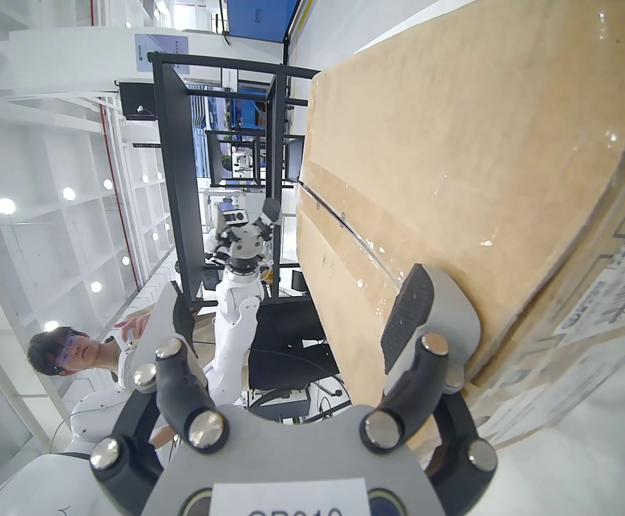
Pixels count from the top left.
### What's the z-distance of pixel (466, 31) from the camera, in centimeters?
Approximately 7.6 cm.

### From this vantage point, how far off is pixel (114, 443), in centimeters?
Approximately 5.7 cm.

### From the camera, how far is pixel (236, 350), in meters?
Approximately 0.546 m.

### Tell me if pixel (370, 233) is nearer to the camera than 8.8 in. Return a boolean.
True

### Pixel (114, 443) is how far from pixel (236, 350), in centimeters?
Approximately 53.0 cm.

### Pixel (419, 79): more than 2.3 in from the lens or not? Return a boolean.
True

